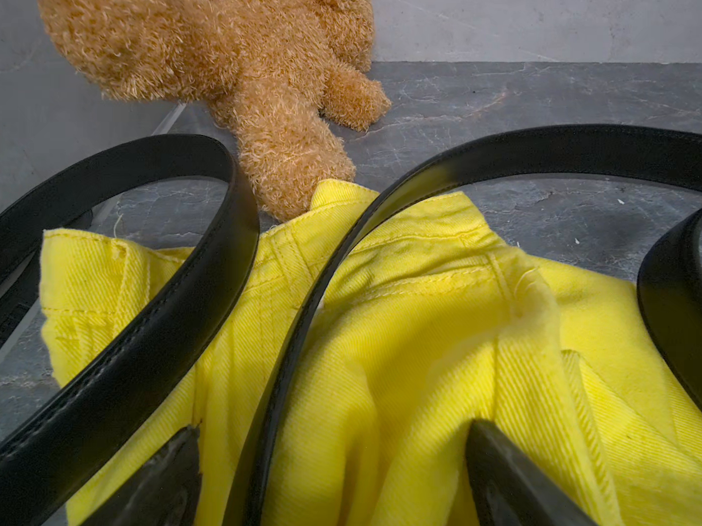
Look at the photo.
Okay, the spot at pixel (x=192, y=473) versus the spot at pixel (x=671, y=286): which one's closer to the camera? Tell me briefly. The spot at pixel (x=192, y=473).
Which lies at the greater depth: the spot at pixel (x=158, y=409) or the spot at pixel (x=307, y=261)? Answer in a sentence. It's the spot at pixel (x=307, y=261).
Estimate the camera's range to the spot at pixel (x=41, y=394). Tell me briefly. 0.173 meters from the camera.
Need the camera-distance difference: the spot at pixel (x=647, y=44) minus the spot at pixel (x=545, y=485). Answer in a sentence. The spot at pixel (x=647, y=44) is 0.318 meters farther back.
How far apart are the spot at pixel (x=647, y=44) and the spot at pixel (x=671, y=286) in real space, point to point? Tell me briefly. 0.365 meters
